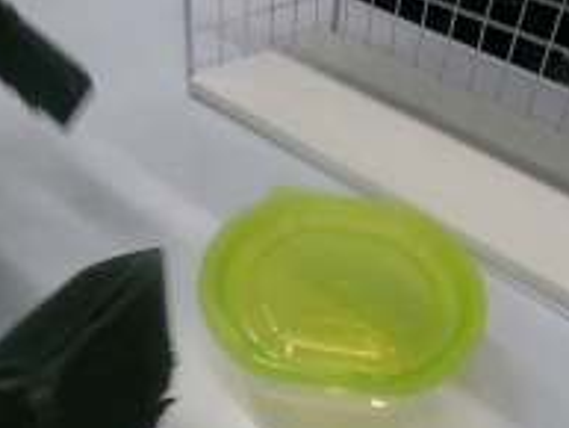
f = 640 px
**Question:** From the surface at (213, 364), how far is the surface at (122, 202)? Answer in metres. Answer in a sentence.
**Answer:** The 3D distance between the surface at (213, 364) and the surface at (122, 202) comes to 0.128m.

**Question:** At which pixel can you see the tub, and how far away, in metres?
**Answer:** (343, 290), 0.251m

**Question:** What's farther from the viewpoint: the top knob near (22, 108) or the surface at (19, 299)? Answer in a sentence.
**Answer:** This photo doesn't show any top knob.

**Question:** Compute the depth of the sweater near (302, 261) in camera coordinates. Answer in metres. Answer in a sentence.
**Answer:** I don't see the sweater anywhere in the frame.

